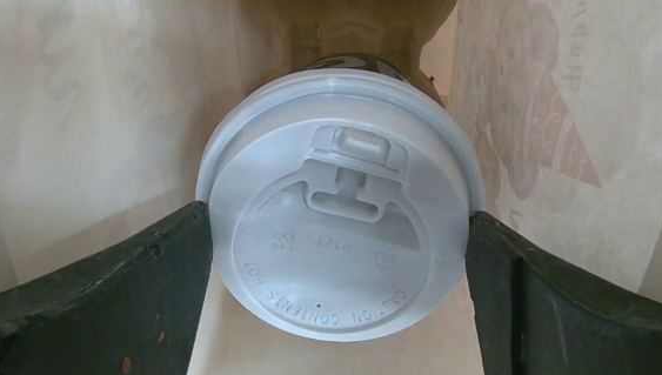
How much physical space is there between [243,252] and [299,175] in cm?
3.1

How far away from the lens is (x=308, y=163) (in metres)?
0.131

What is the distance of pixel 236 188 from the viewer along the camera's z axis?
0.450 ft

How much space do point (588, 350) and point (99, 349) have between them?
77mm

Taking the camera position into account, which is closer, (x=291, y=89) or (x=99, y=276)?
(x=99, y=276)

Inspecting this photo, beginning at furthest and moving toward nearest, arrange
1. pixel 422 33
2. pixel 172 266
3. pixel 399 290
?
1. pixel 422 33
2. pixel 399 290
3. pixel 172 266

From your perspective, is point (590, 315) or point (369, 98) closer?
point (590, 315)

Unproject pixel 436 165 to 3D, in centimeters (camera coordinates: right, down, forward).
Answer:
(2.7, -0.6, 12.8)

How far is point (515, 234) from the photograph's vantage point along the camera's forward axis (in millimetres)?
116

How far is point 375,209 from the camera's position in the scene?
0.136 m

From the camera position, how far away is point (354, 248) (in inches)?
5.64

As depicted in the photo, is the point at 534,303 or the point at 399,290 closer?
the point at 534,303

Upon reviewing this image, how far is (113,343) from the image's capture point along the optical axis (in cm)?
9.4

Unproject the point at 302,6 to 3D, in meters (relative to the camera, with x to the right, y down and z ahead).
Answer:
(-0.011, -0.070, 0.193)

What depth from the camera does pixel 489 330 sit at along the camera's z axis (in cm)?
11.9

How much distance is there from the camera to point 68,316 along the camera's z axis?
80mm

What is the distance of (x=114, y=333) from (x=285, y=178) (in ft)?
0.183

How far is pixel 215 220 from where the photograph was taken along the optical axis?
142 millimetres

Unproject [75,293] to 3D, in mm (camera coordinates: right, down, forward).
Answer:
(-42, 18, 87)

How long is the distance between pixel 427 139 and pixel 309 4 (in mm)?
91

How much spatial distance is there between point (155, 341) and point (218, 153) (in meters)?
0.051

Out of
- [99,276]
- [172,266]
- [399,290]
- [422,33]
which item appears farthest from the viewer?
[422,33]

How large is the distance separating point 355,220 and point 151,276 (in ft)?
0.176
